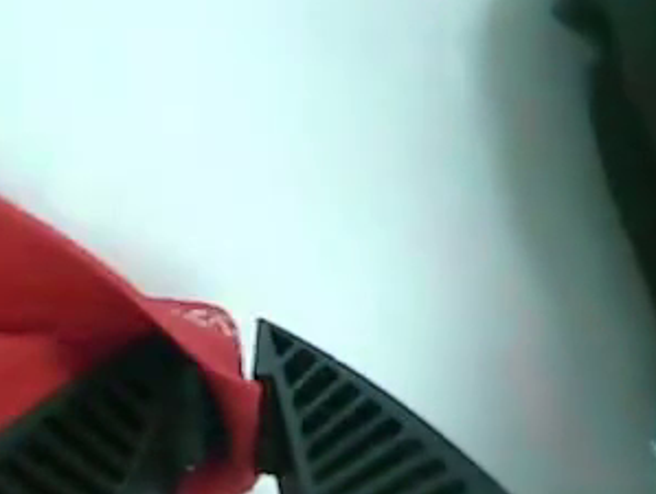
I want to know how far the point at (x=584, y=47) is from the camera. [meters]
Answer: approximately 0.143 meters
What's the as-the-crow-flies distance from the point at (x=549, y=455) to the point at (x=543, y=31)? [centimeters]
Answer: approximately 6.0 centimeters
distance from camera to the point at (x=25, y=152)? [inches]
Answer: approximately 5.6 inches
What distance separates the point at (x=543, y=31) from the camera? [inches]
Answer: approximately 5.7 inches
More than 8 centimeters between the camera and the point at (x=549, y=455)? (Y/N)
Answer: Y
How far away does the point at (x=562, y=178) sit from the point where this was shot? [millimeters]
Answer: approximately 142 millimeters
